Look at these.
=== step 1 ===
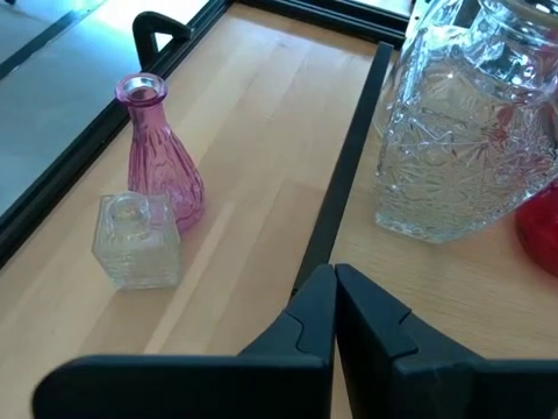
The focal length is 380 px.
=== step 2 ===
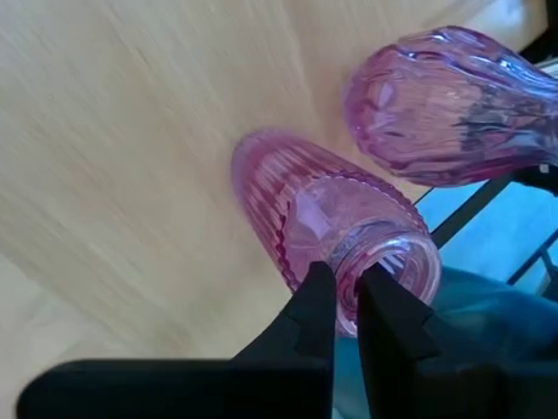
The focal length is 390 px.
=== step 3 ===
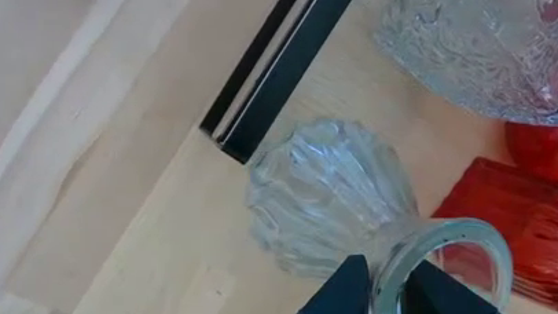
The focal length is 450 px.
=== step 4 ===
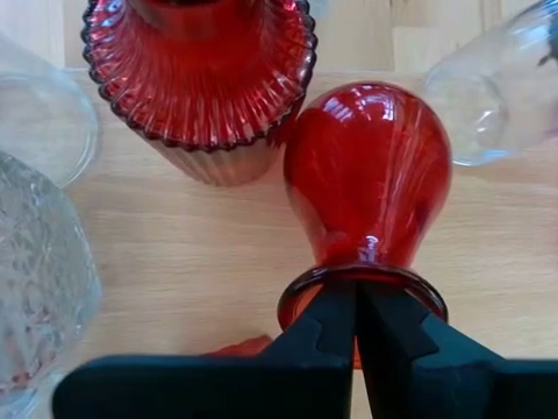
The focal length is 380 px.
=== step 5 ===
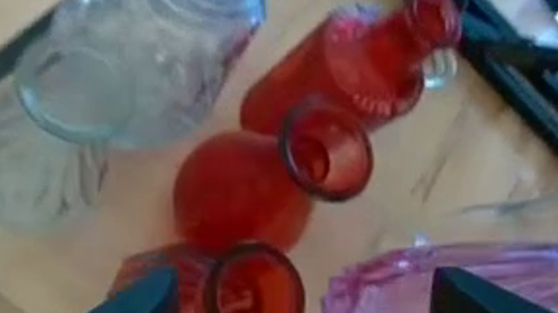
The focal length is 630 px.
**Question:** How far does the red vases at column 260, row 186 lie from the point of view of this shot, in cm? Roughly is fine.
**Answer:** Close to 26 centimetres.

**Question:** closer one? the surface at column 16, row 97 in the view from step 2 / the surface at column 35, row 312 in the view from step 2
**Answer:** The surface at column 16, row 97 in the view from step 2 is in front.

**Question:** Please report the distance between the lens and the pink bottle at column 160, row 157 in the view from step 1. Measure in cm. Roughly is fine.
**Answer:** The camera is 31 centimetres from the pink bottle at column 160, row 157 in the view from step 1.

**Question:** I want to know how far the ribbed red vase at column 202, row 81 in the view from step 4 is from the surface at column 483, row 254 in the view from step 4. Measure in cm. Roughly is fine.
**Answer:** approx 17 centimetres

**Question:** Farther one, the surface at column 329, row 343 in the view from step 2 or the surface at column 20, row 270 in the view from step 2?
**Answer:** It would be the surface at column 20, row 270 in the view from step 2.

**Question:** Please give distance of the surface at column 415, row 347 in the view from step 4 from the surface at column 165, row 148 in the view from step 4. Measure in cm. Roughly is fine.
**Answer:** Somewhere around 8 centimetres.

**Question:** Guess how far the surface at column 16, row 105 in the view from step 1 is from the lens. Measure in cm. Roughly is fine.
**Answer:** That's 157 centimetres.

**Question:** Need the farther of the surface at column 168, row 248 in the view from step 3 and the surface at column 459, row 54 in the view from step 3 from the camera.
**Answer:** That would be the surface at column 168, row 248 in the view from step 3.

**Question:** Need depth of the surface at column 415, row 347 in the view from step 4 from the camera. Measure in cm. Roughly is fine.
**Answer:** That's 6 centimetres.

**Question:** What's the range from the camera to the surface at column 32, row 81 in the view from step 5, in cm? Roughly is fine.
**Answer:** About 19 centimetres.

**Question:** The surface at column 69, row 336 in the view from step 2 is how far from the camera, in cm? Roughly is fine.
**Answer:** Depth: 29 centimetres.

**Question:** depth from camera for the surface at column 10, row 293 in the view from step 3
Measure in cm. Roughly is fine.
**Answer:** 33 centimetres or so.

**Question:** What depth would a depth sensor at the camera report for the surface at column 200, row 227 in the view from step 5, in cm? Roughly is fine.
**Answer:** The depth is 29 centimetres.

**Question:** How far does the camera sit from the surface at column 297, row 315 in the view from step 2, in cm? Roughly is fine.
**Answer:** Roughly 7 centimetres from the viewpoint.

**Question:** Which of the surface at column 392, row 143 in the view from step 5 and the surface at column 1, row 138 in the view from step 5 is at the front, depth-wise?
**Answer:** The surface at column 1, row 138 in the view from step 5 is closer.

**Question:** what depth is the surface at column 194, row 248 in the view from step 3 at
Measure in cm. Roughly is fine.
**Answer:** Around 35 centimetres.

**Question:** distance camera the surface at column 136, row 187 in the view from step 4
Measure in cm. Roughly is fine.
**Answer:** Close to 18 centimetres.

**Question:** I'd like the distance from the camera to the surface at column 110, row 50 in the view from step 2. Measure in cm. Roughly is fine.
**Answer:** It's roughly 23 centimetres from the lens.

